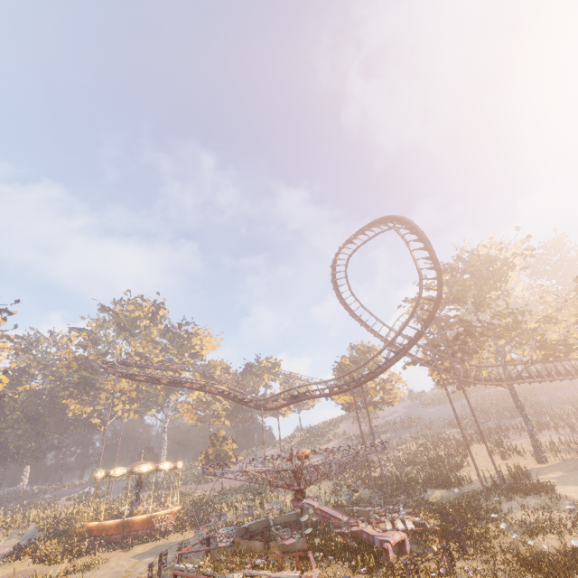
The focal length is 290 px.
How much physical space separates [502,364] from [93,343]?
249 ft

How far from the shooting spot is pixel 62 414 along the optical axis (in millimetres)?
68875

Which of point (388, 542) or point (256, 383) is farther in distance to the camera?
point (256, 383)

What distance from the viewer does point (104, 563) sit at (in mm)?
17047

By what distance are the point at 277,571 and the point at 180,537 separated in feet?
47.3

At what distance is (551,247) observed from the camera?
2980 inches

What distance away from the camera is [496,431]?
116 ft

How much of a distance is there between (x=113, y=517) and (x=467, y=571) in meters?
29.2

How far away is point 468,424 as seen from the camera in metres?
41.7

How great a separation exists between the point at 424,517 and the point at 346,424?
57.3m

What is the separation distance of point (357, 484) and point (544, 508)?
19.6 m

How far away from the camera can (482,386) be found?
232ft

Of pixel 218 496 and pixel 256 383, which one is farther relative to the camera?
pixel 256 383

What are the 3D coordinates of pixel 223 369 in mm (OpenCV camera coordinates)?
(-16072, 19840, 70938)

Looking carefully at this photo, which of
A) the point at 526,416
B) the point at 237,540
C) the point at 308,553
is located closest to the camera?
the point at 308,553

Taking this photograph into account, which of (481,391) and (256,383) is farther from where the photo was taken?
(481,391)

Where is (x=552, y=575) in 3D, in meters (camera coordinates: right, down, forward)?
(7.45, 8.12, 8.18)

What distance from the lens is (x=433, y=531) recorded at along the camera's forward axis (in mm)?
13719

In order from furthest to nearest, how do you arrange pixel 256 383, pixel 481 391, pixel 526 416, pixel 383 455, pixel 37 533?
pixel 481 391 > pixel 256 383 > pixel 383 455 > pixel 37 533 > pixel 526 416

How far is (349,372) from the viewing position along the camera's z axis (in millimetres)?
24984

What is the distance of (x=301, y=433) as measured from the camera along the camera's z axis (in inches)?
2741

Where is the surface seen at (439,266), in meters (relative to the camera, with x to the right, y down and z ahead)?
(11.34, -1.67, 21.80)

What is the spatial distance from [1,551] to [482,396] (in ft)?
235
